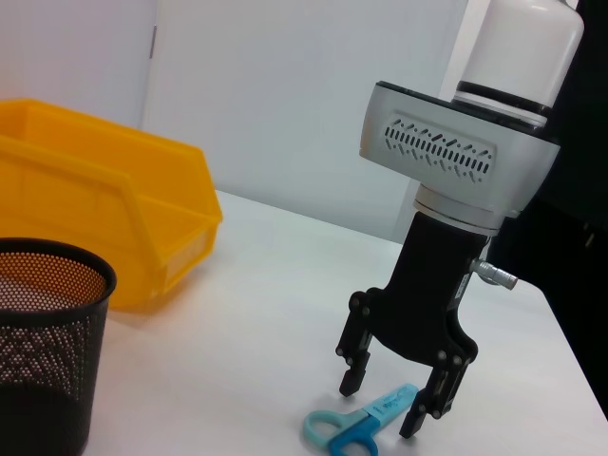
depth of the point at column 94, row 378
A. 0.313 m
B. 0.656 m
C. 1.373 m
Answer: A
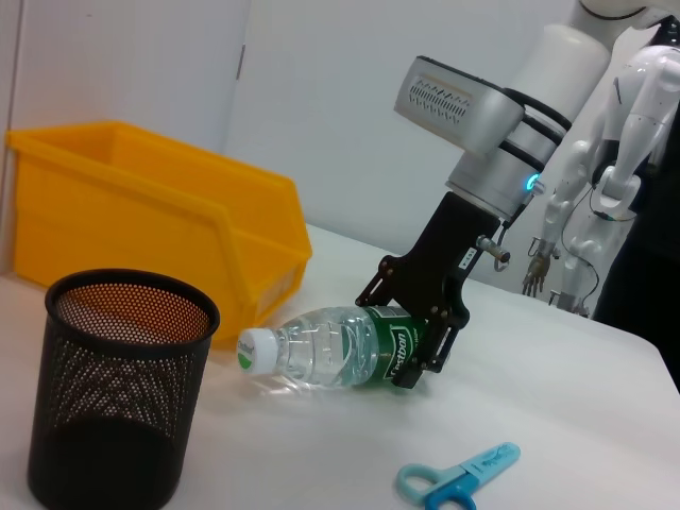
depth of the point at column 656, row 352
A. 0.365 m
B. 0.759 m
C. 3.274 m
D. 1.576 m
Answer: B
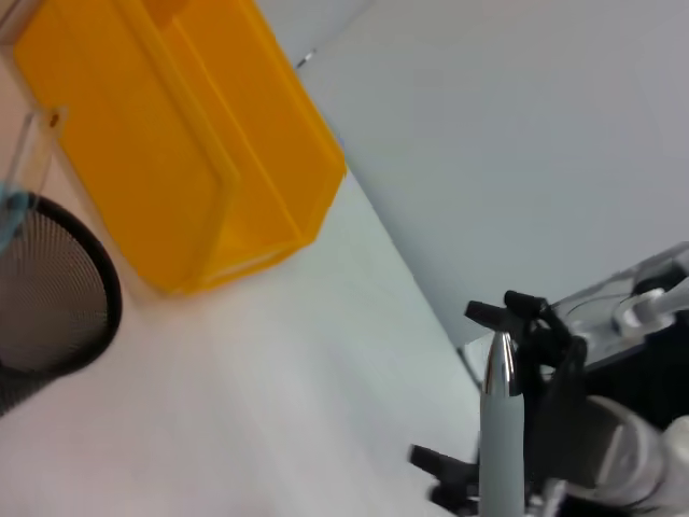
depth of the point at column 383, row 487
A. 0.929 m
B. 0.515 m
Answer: B
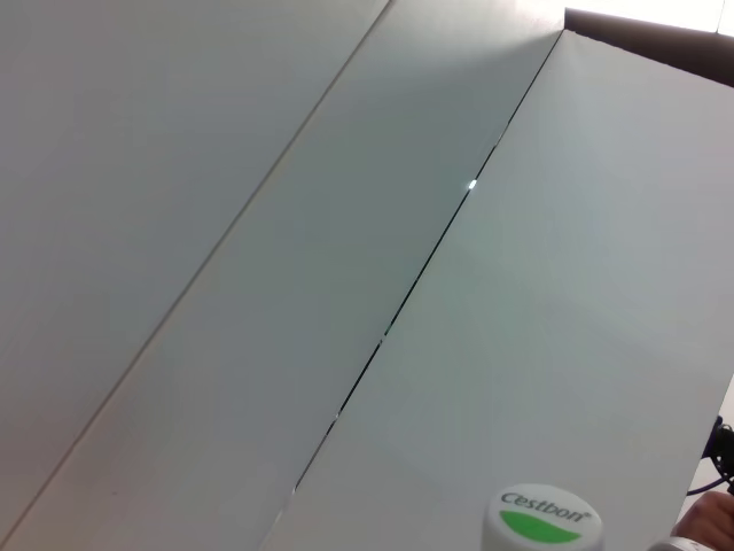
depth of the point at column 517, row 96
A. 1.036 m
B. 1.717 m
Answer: A
